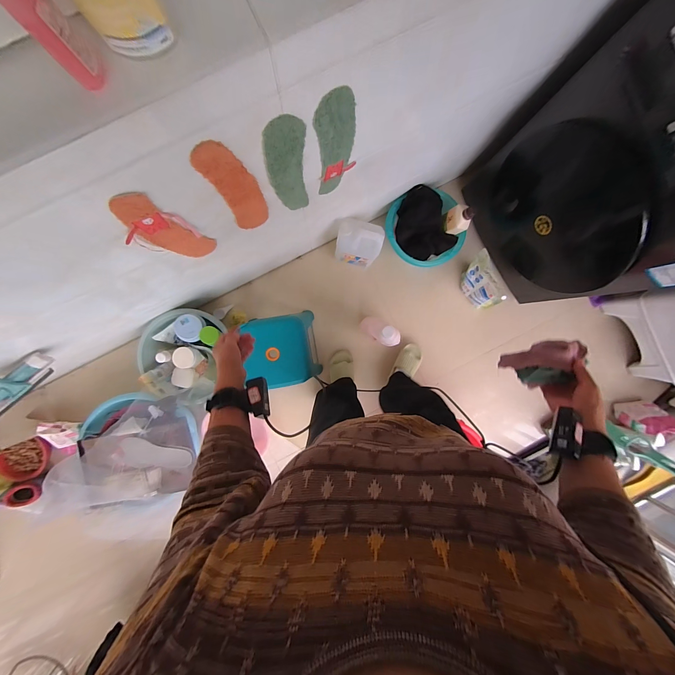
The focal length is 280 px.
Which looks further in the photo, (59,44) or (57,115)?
(57,115)

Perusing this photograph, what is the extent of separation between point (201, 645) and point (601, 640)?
213mm

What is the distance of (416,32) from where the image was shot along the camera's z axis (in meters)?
0.446

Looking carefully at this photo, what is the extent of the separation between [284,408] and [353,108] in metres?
1.056

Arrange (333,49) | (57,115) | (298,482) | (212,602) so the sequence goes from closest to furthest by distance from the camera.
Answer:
1. (212,602)
2. (298,482)
3. (57,115)
4. (333,49)

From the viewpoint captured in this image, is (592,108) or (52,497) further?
(52,497)

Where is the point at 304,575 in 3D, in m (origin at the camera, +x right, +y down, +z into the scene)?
(-0.021, 0.152, 0.182)

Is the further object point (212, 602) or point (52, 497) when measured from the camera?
point (52, 497)

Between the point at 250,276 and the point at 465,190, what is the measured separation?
0.983m

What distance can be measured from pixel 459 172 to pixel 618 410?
1338 mm

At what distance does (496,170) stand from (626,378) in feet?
4.045

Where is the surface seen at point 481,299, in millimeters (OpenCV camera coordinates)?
(626, -168, 1237)

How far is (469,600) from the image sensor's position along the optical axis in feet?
0.506

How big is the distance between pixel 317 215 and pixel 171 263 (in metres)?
0.496

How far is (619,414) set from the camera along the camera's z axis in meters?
1.347

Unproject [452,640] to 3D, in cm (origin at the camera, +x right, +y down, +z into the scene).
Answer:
(5.6, 14.7, 13.7)

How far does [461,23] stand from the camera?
18.76 inches

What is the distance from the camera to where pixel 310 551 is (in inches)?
7.67

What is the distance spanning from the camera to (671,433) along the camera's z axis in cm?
121.7

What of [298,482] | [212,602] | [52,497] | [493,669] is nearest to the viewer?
[493,669]

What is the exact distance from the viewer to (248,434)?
48.1 centimetres

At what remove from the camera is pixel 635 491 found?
3.781 feet

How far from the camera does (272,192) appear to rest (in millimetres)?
672
